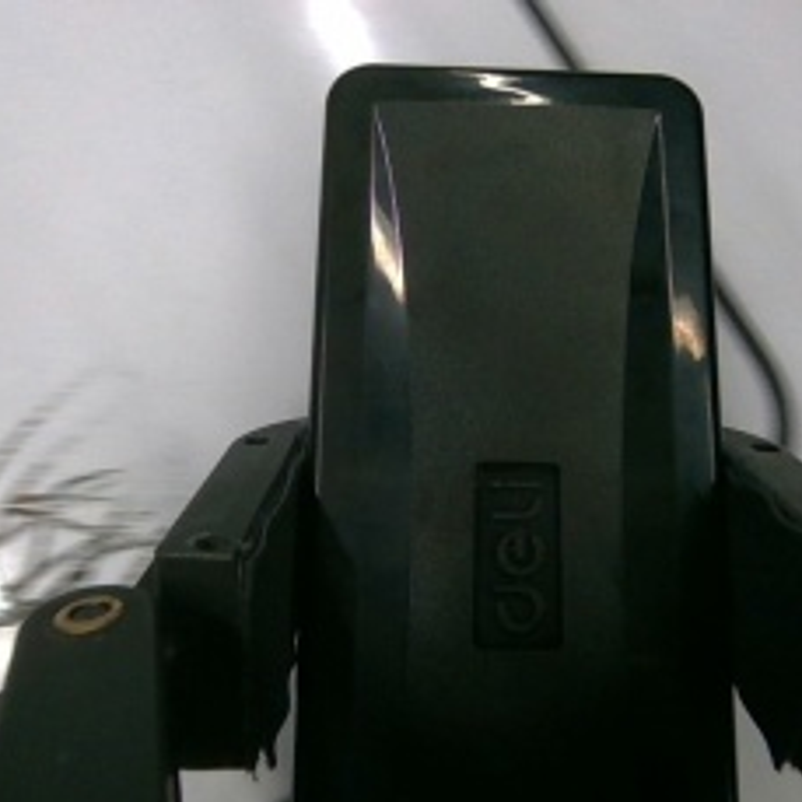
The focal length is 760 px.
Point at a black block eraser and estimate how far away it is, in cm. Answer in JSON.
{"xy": [506, 474], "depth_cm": 8.2}
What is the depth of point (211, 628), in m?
0.066
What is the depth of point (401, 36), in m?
0.135
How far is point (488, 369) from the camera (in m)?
0.084
